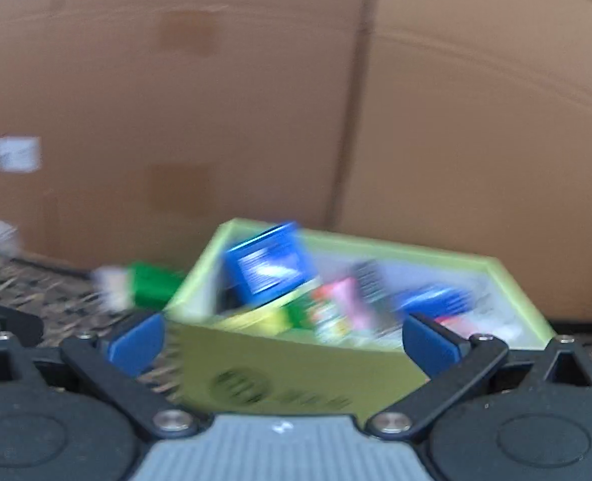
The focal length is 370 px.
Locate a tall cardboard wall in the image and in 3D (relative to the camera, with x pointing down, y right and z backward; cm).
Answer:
[281, 98], at (-13.3, -1.3, -33.2)

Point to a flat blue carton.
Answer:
(436, 301)

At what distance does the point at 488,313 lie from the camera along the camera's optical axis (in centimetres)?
35.2

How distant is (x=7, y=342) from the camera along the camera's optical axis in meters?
0.070

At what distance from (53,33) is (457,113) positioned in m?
0.439

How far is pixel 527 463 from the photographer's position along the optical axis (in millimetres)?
41

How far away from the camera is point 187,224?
0.382 m

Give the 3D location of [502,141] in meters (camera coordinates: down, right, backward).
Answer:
(-0.095, 0.207, -0.323)

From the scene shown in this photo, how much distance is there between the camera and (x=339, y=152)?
0.351 m

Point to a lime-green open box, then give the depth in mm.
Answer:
(281, 379), 218 mm

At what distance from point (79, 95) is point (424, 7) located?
0.365 m

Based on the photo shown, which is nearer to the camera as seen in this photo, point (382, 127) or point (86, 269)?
point (382, 127)

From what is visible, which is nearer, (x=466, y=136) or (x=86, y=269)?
(x=466, y=136)

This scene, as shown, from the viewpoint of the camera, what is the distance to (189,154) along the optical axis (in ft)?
1.165

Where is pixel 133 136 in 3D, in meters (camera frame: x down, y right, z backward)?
(-0.106, -0.167, -0.349)

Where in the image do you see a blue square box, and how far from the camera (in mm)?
(268, 266), 297 mm

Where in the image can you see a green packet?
(150,284)

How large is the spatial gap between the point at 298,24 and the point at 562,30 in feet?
0.927

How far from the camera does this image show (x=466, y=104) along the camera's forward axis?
0.314 m

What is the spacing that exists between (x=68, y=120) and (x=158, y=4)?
0.161 metres

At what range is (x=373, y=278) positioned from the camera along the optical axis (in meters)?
0.351
